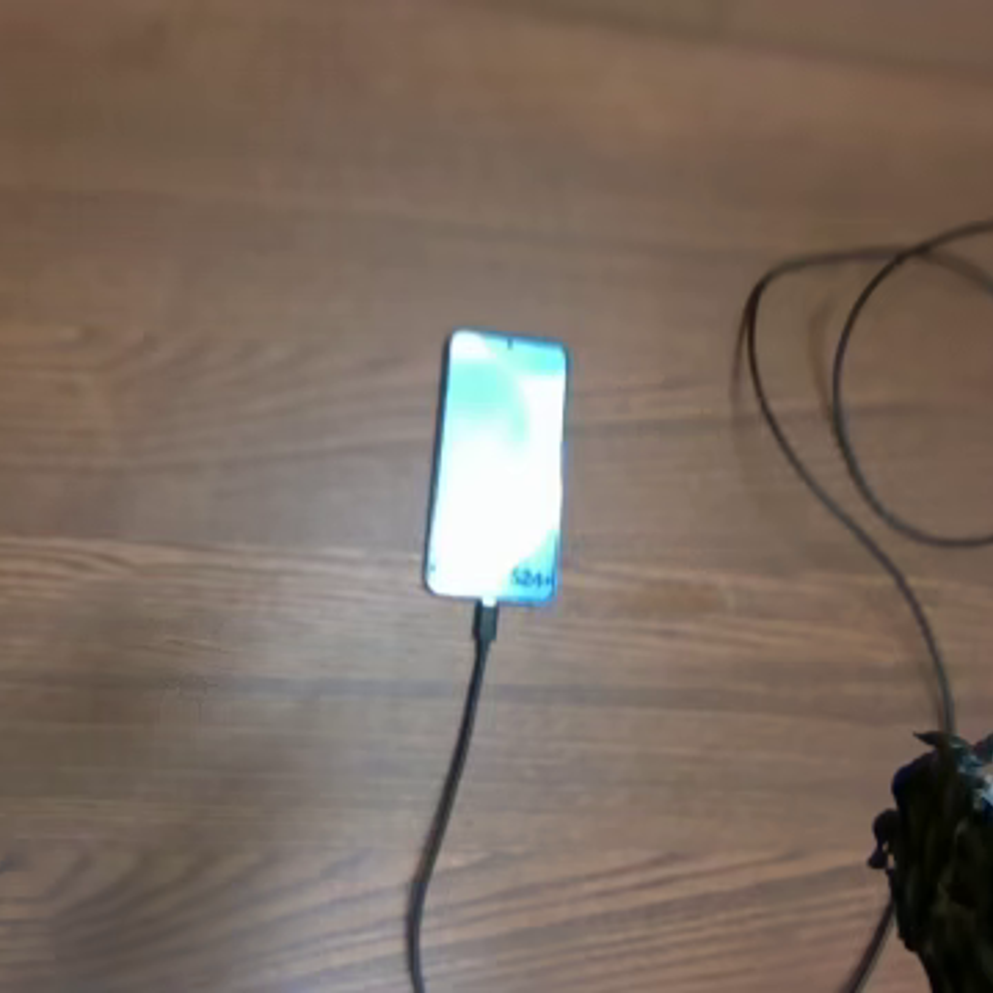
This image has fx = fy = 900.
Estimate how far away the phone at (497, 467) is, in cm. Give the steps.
Actual size: about 16.0 cm
Edges: (490, 602), (505, 335)
Apparent size = sqrt((505 - 490)^2 + (602 - 335)^2) = 267 px
Depth = focal length * actual size / apparent size = 900 * 16.0 / 267 = 53.9 cm
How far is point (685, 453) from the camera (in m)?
0.55
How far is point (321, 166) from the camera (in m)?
0.55
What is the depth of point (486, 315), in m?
0.55
